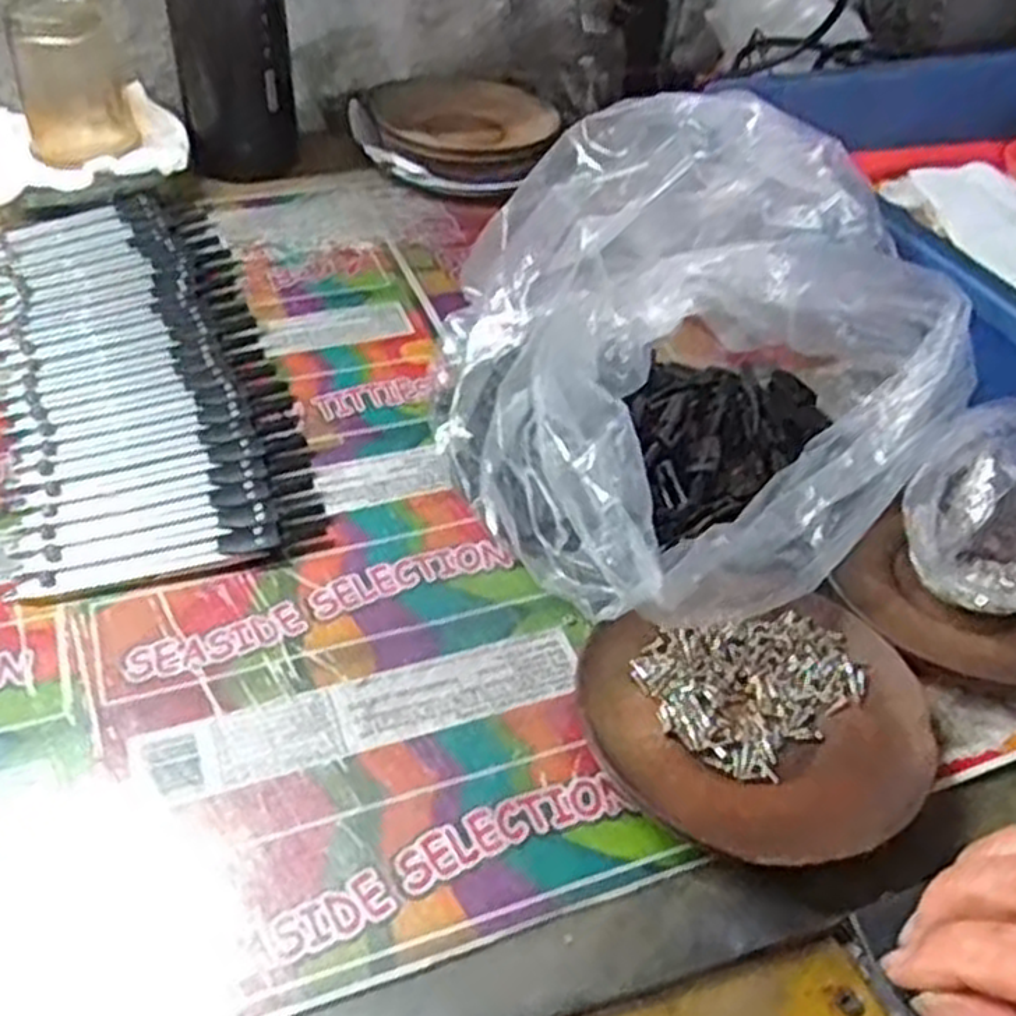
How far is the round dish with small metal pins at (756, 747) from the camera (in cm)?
34.0
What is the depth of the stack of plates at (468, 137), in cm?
65.4
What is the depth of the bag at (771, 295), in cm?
43.4
